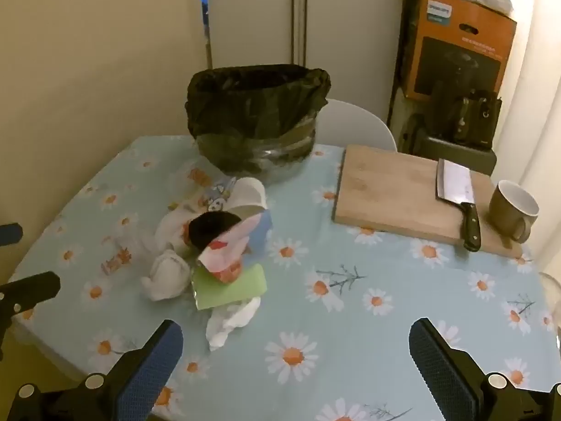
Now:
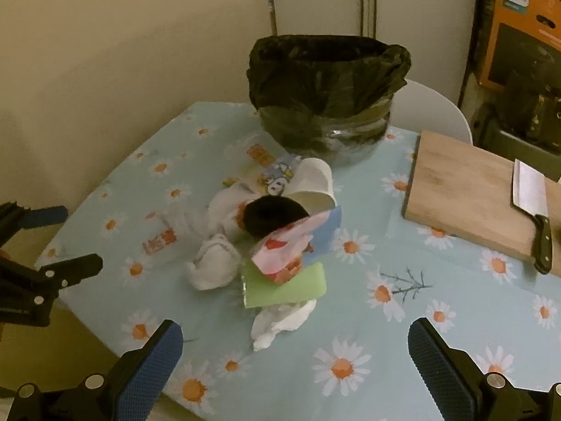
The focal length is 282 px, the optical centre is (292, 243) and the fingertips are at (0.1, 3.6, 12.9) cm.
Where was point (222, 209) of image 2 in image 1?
[169, 229]
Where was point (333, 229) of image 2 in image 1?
[265, 231]
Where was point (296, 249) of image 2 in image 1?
[236, 251]
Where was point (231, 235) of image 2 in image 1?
[179, 251]
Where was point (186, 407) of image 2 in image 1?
[156, 413]
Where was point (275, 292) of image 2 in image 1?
[222, 293]
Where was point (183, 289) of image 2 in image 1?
[141, 304]
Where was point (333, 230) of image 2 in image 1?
[266, 232]
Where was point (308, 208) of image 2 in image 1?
[245, 221]
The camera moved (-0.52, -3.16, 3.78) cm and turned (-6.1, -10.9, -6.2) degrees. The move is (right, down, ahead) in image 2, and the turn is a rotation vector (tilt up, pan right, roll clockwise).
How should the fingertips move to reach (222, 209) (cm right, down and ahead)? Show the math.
Match in image 1: (169, 229)
Lens distortion: too large to triangulate
Depth by eye ≈ 36.4 cm
Right of the camera ≈ -9.3 cm
Down from the camera ≈ -4.5 cm
Offset = (right, down, depth) − fingertips = (-9.3, -4.5, 36.4) − (0.1, 3.6, 12.9) = (-9.4, -8.1, 23.5) cm
Between the fingers? no
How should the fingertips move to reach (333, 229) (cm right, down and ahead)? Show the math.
Match in image 1: (265, 231)
Lens distortion: small
Corrected for the turn = (265, 231) rotated by (6.1, 10.9, 6.2) degrees = (322, 201)
Parallax in y = 201 − 229 = -28 px
Pixels from centre = 201 − 243 = -42 px
Depth = (focal length × move down − pixels from centre × move ahead) ÷ parallax = (282 × (-3.16) − (-42) × 3.78) ÷ (-28) = (-891.12 − (-158.76)) ÷ (-28) = -732.36 ÷ (-28) = 26.2 cm
Right of the camera = (x − centre x) × depth ÷ focal length = (333 − 292) × 26.2 ÷ 282 = 3.8 cm
Down from the camera = (y − centre y) × depth ÷ focal length = (229 − 243) × 26.2 ÷ 282 = -1.3 cm
Offset = (right, down, depth) − fingertips = (3.8, -1.3, 26.2) − (0.1, 3.6, 12.9) = (3.7, -4.9, 13.3) cm
Between the fingers? no
